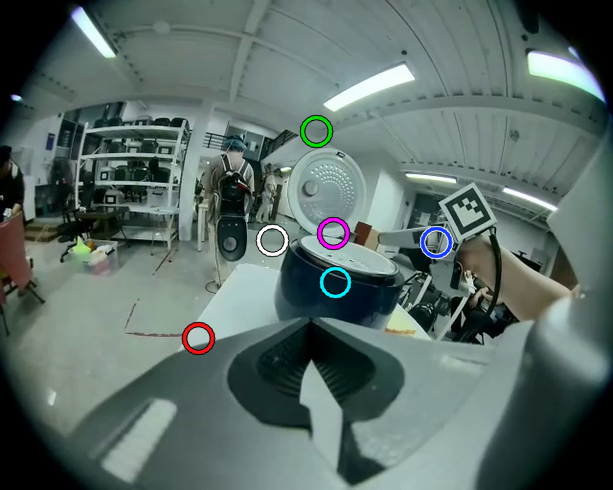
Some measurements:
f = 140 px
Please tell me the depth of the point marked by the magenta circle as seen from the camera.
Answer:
0.454 meters
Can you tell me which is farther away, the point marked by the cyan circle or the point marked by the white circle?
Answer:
The point marked by the white circle
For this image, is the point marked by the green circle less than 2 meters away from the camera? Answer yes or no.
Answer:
No
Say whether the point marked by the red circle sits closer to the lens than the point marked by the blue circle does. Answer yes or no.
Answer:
No
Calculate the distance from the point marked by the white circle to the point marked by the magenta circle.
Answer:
3.263 meters
